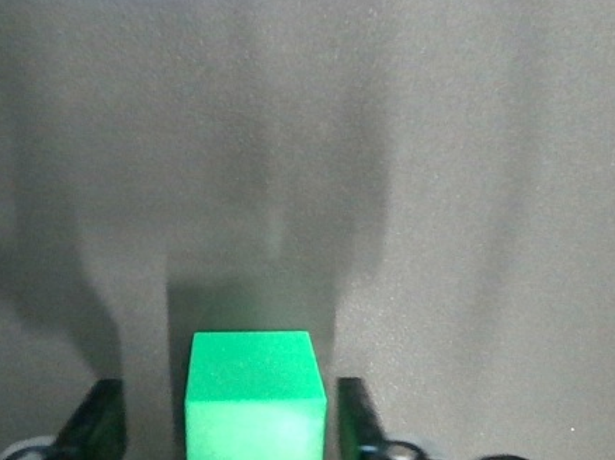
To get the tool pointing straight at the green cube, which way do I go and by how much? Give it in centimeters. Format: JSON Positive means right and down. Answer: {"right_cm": 0.8, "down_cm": -2.2}
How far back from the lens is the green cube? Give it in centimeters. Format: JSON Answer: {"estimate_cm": 13.3}
